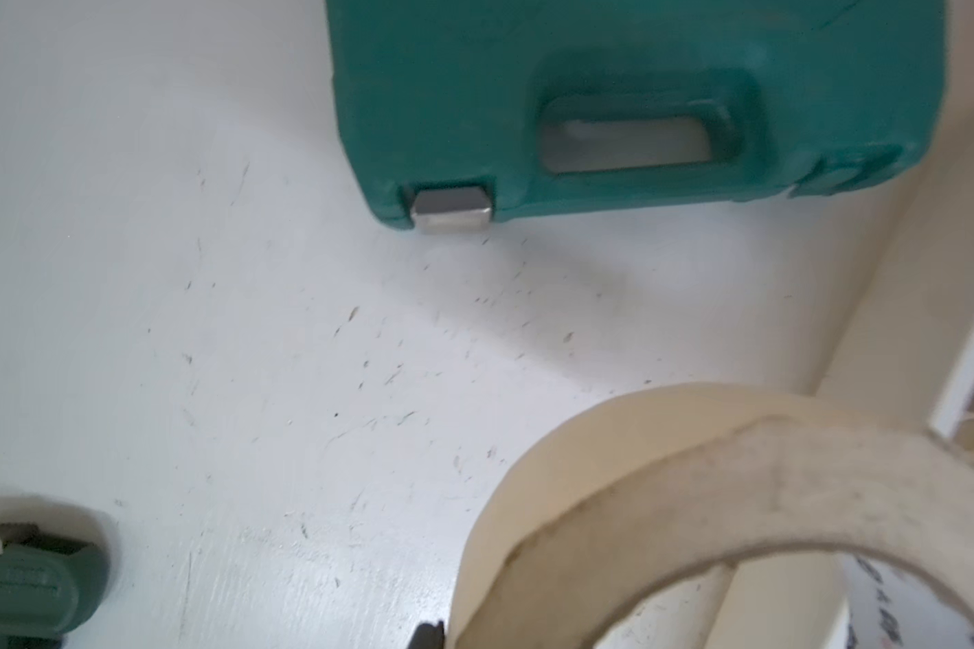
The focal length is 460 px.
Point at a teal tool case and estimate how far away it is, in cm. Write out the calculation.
Position in the image: (802, 66)
Opposite edges: (336, 101), (939, 101)
Apparent span = 939 − 336 = 603 px
True span ≈ 23.5 cm
Depth = focal length × true span ÷ apparent span = 460 × 23.5 ÷ 603 = 17.9 cm
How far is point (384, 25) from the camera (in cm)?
16.7
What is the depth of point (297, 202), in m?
0.221
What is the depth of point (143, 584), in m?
0.233
